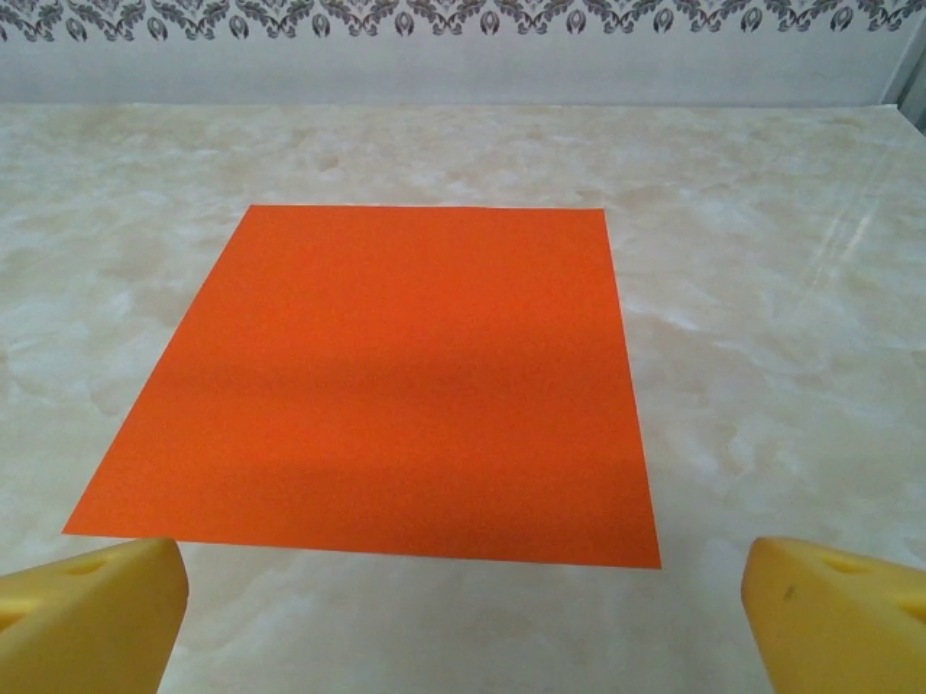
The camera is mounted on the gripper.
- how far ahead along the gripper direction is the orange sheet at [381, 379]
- 13.3 cm
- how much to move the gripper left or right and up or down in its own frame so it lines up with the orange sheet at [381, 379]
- 3.3 cm left, 3.7 cm down
